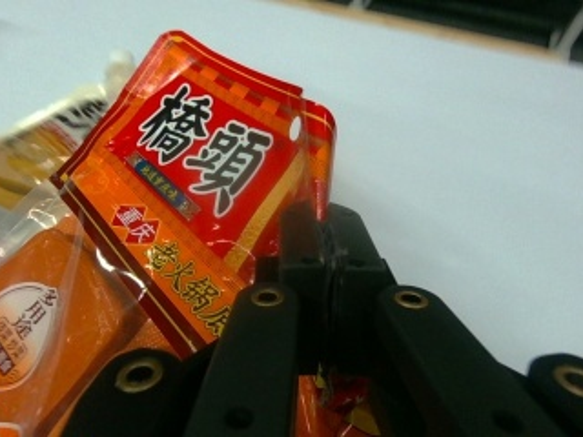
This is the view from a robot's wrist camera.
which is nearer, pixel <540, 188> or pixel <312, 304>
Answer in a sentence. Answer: Pixel <312, 304> is nearer the lens.
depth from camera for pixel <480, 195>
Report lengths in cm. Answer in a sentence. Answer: Its depth is about 24cm.
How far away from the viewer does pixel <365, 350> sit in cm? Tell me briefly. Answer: About 8cm.
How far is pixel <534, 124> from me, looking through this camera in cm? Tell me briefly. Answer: Roughly 28cm from the viewpoint.
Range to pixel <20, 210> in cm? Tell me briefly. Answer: Around 20cm.
